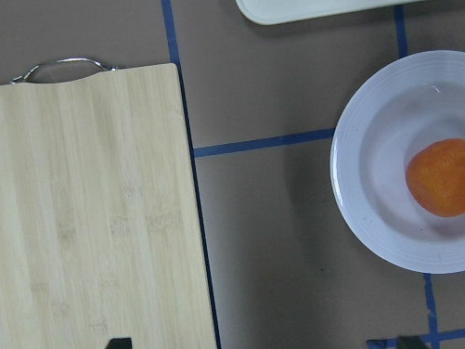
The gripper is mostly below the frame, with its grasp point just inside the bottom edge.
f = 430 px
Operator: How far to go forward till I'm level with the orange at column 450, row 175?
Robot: Approximately 0.250 m.
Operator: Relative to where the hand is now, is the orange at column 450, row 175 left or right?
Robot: Right.
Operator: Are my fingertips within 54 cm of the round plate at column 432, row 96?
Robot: Yes.
